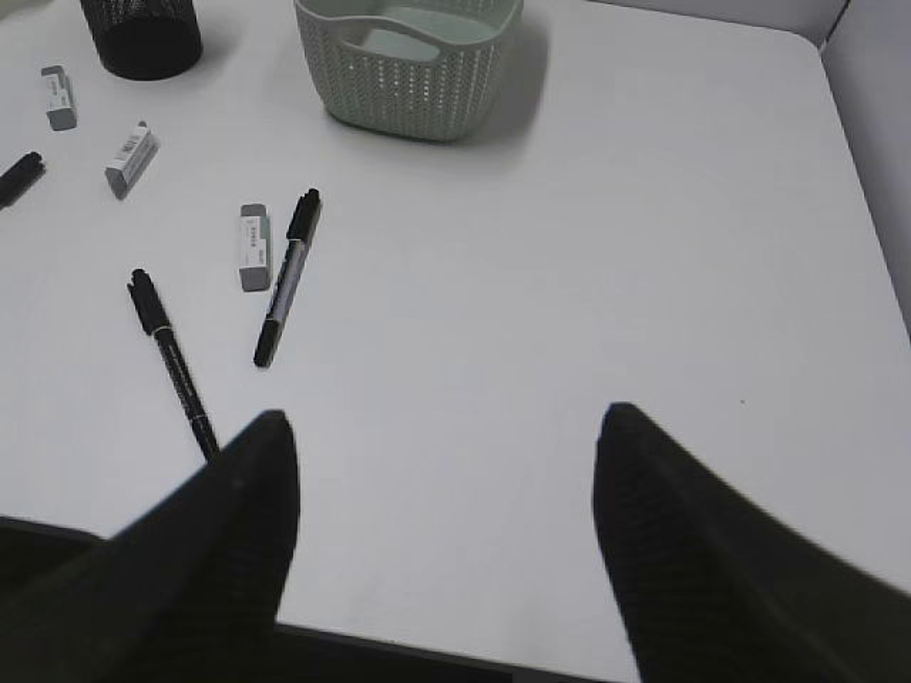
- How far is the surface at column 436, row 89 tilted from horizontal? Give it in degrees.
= 81
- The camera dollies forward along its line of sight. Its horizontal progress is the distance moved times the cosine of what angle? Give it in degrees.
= 54
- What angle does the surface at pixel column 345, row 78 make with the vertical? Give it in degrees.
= 8
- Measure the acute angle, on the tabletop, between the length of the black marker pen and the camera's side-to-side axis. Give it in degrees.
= 86
